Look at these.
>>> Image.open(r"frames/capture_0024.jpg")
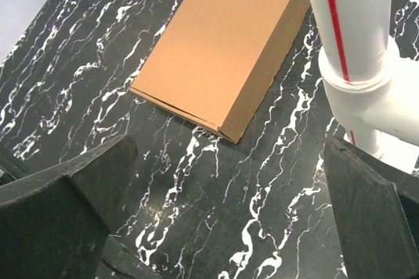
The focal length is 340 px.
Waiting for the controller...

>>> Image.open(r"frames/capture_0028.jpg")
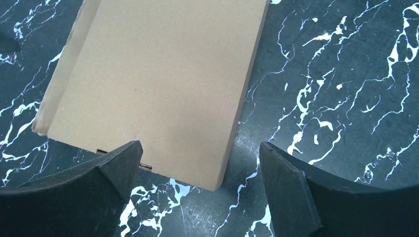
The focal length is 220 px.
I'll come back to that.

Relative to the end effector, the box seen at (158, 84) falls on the left.
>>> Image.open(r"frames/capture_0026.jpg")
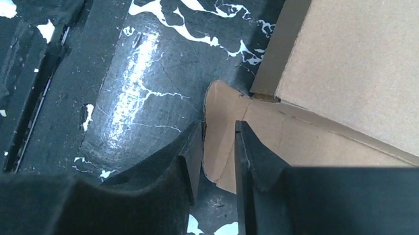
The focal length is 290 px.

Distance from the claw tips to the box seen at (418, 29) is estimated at four inches.
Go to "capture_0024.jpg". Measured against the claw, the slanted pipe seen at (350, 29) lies right.
